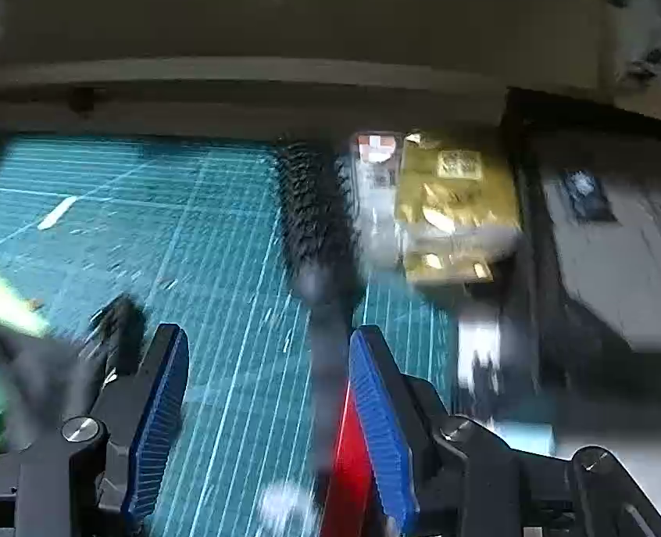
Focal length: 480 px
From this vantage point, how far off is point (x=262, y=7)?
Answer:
Point (x=262, y=7) sits about 0.263 meters away.
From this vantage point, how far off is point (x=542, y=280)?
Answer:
Point (x=542, y=280) sits about 0.164 meters away.
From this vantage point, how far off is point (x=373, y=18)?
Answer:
Point (x=373, y=18) sits about 0.262 meters away.
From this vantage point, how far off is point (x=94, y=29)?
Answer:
Point (x=94, y=29) sits about 0.279 meters away.
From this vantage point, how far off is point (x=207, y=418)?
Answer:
Point (x=207, y=418) sits about 0.182 meters away.
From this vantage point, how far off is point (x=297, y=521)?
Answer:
Point (x=297, y=521) sits about 0.160 meters away.
